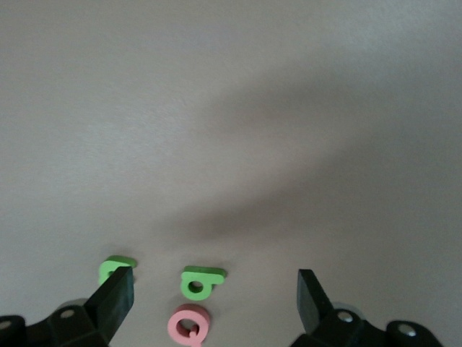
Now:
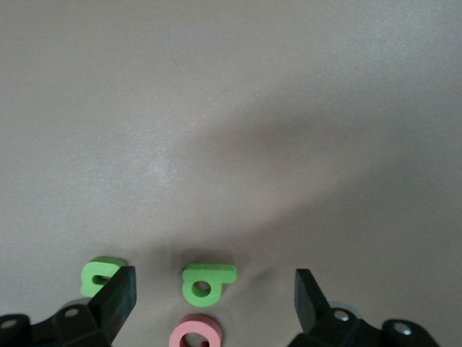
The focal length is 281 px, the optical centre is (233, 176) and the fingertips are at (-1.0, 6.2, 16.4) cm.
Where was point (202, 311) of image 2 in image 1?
[195, 303]
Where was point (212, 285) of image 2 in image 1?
[205, 284]
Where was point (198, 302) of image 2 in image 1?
[192, 296]
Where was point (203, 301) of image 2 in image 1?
[197, 296]
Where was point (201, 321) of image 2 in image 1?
[194, 310]
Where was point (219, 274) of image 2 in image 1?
[211, 277]
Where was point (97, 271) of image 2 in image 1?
[112, 268]
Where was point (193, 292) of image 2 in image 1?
[189, 289]
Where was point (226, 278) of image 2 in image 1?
[216, 280]
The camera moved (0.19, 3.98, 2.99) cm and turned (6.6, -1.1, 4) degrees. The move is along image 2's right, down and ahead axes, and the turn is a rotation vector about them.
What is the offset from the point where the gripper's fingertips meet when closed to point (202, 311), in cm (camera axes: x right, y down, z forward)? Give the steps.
Match in image 1: (195, 303)
Lens distortion: small
With the camera's turn undone = (195, 303) rotated by (-6.6, 1.1, -4) degrees = (209, 346)
Parallax in y = 346 - 311 = 35 px
Pixels from centre = 346 - 176 = 170 px
Depth = (focal length * move down - pixels from centre * move ahead) / parallax = (281 * 3.98 - 170 * 2.99) / 35 = (1118.38 - 508.3) / 35 = 610.08 / 35 = 17.4 cm
Right of the camera = (x - centre x) * depth / focal length = (202 - 233) * 17.4 / 281 = -1.9 cm
Down from the camera = (y - centre y) * depth / focal length = (311 - 176) * 17.4 / 281 = 8.4 cm
Offset = (right, down, depth) - fingertips = (-1.9, 8.4, 17.4) - (-1.0, 6.2, 16.4) = (-0.9, 2.2, 1.0) cm
If I closed now, would that point be between the fingertips? no
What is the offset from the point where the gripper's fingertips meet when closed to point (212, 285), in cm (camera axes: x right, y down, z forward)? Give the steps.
Match in image 1: (205, 284)
Lens distortion: small
With the camera's turn undone = (205, 284) rotated by (-6.6, 1.1, -4) degrees = (218, 324)
Parallax in y = 324 - 285 = 39 px
Pixels from centre = 324 - 176 = 148 px
Depth = (focal length * move down - pixels from centre * move ahead) / parallax = (281 * 3.98 - 148 * 2.99) / 39 = (1118.38 - 442.52) / 39 = 675.86 / 39 = 17.3 cm
Right of the camera = (x - centre x) * depth / focal length = (212 - 233) * 17.3 / 281 = -1.3 cm
Down from the camera = (y - centre y) * depth / focal length = (285 - 176) * 17.3 / 281 = 6.7 cm
Offset = (right, down, depth) - fingertips = (-1.3, 6.7, 17.3) - (-1.0, 6.2, 16.4) = (-0.3, 0.5, 0.9) cm
If I closed now, would that point be between the fingertips? maybe
